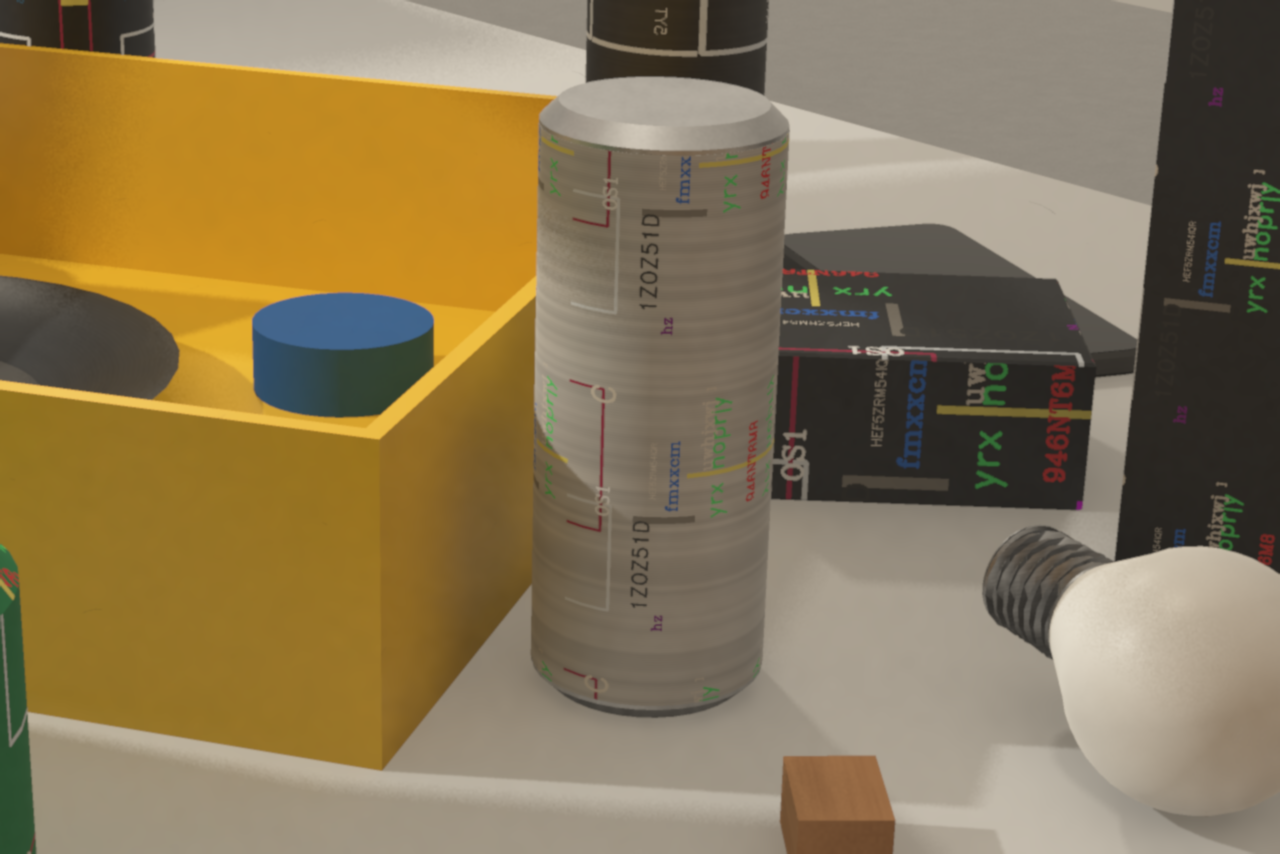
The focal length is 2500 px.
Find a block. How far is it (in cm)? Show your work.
Pixel: (835, 806)
Endpoints: (781, 805), (890, 805)
Span in the image = 890 − 781 = 109 px
Actual span ≈ 2.2 cm
Distance = focal length × actual span ÷ span in the image = 2500 × 2.2 ÷ 109 = 50.5 cm
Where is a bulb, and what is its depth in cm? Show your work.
Pixel: (1155, 663)
Endpoints: (1131, 559), (1131, 796)
Span in the image = 796 − 559 = 237 px
Actual span ≈ 4.8 cm
Distance = focal length × actual span ÷ span in the image = 2500 × 4.8 ÷ 237 = 50.6 cm
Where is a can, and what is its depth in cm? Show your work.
Pixel: (655, 390)
Endpoints: (636, 716), (666, 77)
Span in the image = √((666 − 636)² + (716 − 77)²) = 640 px
Actual span ≈ 14.0 cm
Distance = focal length × actual span ÷ span in the image = 2500 × 14.0 ÷ 640 = 54.7 cm
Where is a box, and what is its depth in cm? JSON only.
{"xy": [930, 391], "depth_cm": 66.2}
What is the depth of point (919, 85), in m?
5.039
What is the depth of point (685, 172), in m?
0.506
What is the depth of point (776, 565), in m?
0.634
